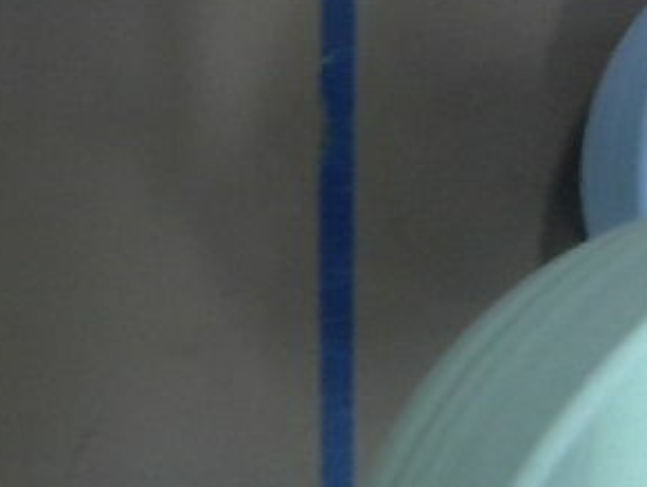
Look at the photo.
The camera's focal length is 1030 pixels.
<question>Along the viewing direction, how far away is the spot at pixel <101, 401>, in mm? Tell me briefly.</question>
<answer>The camera is separated from the spot at pixel <101, 401> by 255 millimetres.</answer>
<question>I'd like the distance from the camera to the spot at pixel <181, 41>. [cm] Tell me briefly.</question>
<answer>The spot at pixel <181, 41> appears at a camera distance of 25.6 centimetres.</answer>
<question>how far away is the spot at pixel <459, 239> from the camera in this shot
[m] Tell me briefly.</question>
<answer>From the lens, the spot at pixel <459, 239> is about 0.291 metres away.</answer>
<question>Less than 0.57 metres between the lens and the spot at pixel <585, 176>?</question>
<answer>yes</answer>
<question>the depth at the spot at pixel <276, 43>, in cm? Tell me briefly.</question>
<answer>Looking through the camera, the spot at pixel <276, 43> is about 26.6 centimetres away.</answer>
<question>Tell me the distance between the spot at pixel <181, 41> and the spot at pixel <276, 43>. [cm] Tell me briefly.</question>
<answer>Between the spot at pixel <181, 41> and the spot at pixel <276, 43>, the distance is 2.5 centimetres.</answer>
